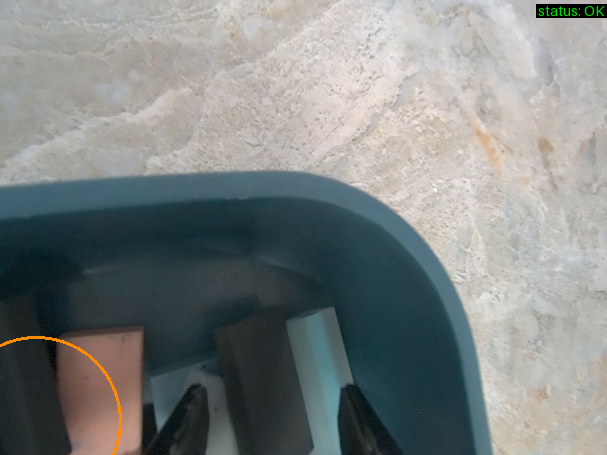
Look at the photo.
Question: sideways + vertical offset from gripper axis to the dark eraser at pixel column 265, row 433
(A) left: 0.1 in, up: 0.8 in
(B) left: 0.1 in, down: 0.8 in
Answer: (B) left: 0.1 in, down: 0.8 in

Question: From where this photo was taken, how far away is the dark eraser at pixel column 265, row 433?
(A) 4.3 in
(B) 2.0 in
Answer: (A) 4.3 in

